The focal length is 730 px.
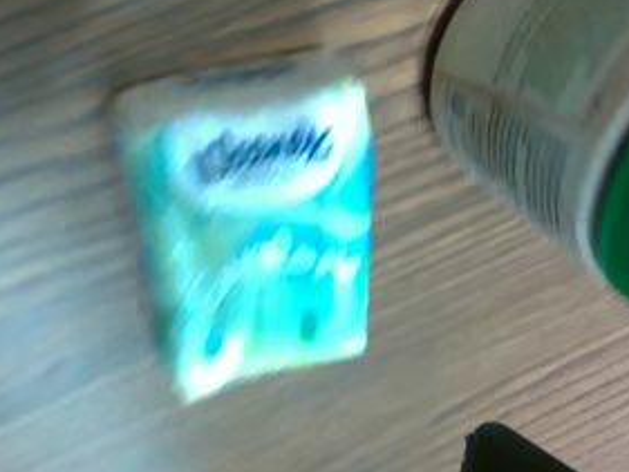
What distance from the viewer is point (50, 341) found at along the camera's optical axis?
7.19 inches

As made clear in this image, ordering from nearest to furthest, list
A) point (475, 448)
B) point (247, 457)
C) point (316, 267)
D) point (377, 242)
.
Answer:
1. point (475, 448)
2. point (316, 267)
3. point (377, 242)
4. point (247, 457)

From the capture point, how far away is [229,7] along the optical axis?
0.154 meters

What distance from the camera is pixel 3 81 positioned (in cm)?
14.1

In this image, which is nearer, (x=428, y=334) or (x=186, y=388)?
(x=186, y=388)

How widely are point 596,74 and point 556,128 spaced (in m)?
0.012

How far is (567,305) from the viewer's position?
26.9cm

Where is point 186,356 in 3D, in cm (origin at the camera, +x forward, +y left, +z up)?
(16.9, 3.0, -2.8)

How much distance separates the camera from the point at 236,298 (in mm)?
166

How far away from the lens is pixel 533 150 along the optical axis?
6.10 inches

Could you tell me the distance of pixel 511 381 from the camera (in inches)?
11.07

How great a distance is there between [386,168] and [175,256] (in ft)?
0.229

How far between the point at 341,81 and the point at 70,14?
5.7 centimetres

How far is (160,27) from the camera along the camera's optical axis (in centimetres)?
15.0

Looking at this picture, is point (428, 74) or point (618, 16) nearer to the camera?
point (618, 16)

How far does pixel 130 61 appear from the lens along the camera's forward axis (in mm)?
151

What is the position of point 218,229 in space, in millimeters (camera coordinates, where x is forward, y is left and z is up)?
(153, 21, 1)

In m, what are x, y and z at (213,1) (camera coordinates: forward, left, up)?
(0.152, 0.022, 0.050)

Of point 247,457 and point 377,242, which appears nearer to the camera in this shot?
point 377,242

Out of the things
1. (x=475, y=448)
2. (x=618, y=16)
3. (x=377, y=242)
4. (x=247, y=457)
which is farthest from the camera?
(x=247, y=457)

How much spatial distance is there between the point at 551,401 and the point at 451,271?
0.323 feet

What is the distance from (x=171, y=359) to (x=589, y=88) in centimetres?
10.6

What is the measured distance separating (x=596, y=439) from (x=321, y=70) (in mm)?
245
